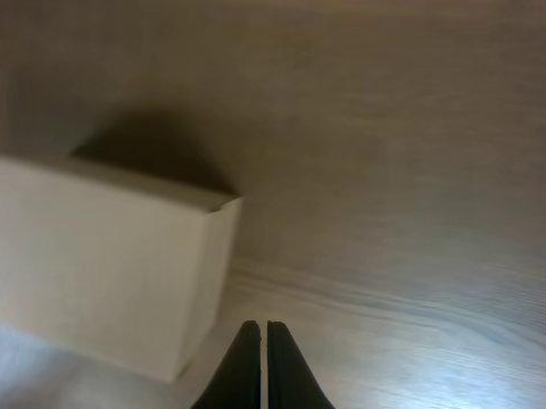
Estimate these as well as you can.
Need depth of the point at x=481, y=144 from the camera. A rough figure will do. 32 cm
From the camera, how far is the point at x=347, y=184? A rough figure will do. 34 cm
At what distance from the camera does the point at x=218, y=23 appear? A rough figure will do. 34 cm
What's the depth of the point at x=414, y=372 in this frame? A rough figure will do. 35 cm
I want to know how far the point at x=481, y=144 is from the point at x=490, y=255. A rough figure will do. 10 cm
How far apart are the point at x=21, y=326 and the point at x=218, y=23 in real space, point to point? A rough figure will do. 32 cm
